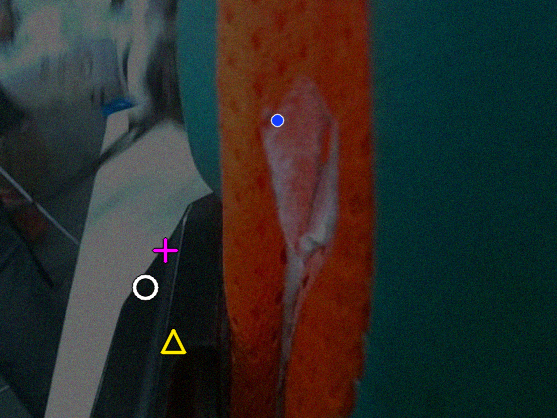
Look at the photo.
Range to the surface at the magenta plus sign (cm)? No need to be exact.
Close to 7 cm.

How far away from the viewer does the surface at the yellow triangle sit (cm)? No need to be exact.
Depth: 6 cm.

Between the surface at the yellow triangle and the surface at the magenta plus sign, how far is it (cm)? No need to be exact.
The distance is about 2 cm.

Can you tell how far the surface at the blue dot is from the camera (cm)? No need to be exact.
Approximately 5 cm.

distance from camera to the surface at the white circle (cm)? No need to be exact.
I'd estimate 7 cm.

